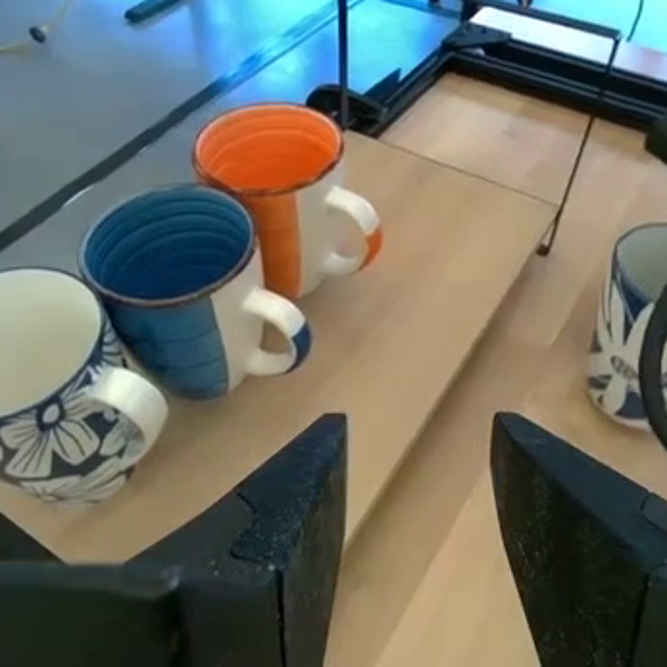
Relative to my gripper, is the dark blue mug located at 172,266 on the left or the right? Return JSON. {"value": "left"}
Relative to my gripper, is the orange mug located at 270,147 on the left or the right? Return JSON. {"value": "left"}
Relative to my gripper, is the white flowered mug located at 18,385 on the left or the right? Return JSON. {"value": "left"}
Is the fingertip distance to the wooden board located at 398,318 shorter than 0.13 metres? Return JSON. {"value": false}
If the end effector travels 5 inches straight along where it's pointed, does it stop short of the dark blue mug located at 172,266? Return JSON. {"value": true}
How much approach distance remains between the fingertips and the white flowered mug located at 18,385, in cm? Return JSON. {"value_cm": 15.3}
